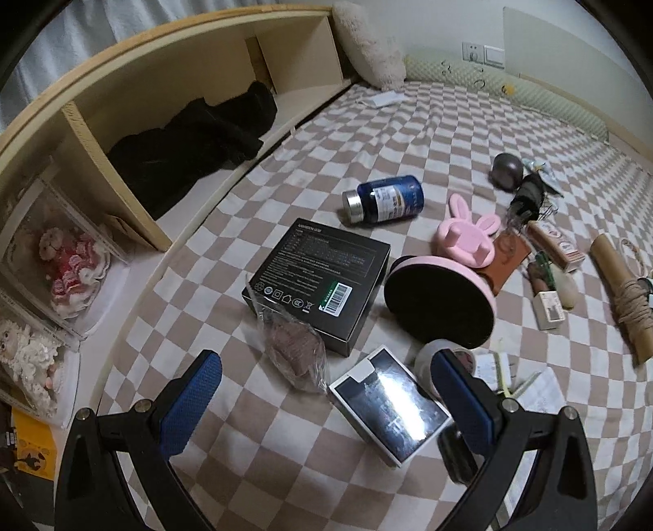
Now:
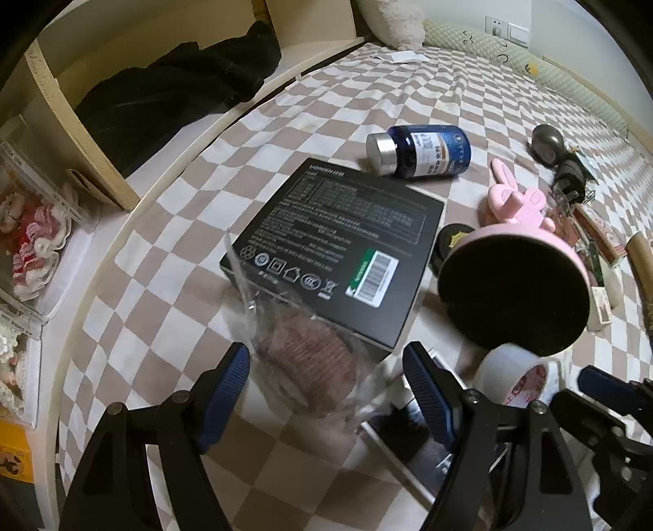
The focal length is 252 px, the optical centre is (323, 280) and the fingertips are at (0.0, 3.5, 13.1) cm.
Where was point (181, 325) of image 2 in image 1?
[212, 335]
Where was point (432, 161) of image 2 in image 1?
[390, 209]
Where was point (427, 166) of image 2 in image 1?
[387, 213]
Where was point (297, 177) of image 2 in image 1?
[290, 234]
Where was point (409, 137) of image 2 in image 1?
[372, 192]
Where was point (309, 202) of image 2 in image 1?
[297, 252]
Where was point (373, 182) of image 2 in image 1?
[340, 235]
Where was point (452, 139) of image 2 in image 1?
[406, 189]
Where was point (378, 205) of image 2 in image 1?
[341, 252]
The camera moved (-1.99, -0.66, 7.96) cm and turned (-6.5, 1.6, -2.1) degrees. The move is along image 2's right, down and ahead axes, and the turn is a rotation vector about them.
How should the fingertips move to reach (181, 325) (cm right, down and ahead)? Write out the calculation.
Match in image 1: (212, 335)
Lens distortion: too large to triangulate
Estimated depth ≈ 15.8 cm
Right of the camera ≈ -10.2 cm
Down from the camera ≈ 3.2 cm
From the fingertips = (right, down, depth) - fingertips = (-10.2, 3.2, 15.8) - (0.0, 3.5, 13.1) = (-10.2, -0.3, 2.7) cm
Between the fingers? no
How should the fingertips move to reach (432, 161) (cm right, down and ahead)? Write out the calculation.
Match in image 1: (390, 209)
Lens distortion: too large to triangulate
Estimated depth ≈ 18.0 cm
Right of the camera ≈ 9.2 cm
Down from the camera ≈ -10.0 cm
From the fingertips = (right, down, depth) - fingertips = (9.2, -10.0, 18.0) - (0.0, 3.5, 13.1) = (9.2, -13.5, 4.9) cm
Between the fingers? no
